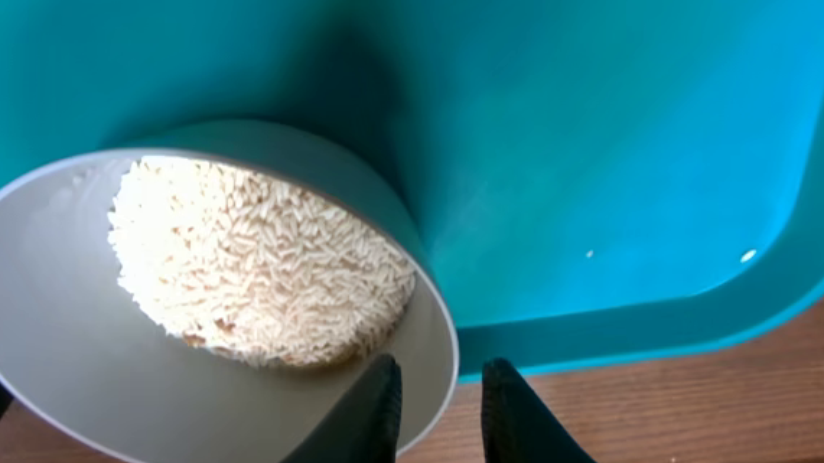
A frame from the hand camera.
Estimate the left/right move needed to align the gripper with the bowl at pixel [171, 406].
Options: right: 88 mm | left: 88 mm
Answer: left: 88 mm
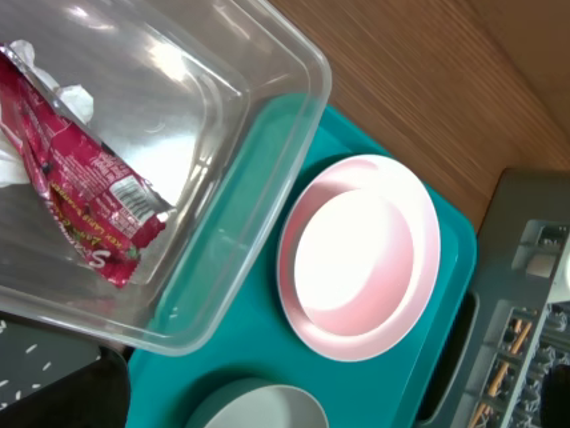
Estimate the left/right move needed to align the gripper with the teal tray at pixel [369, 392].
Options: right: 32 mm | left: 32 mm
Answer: right: 32 mm
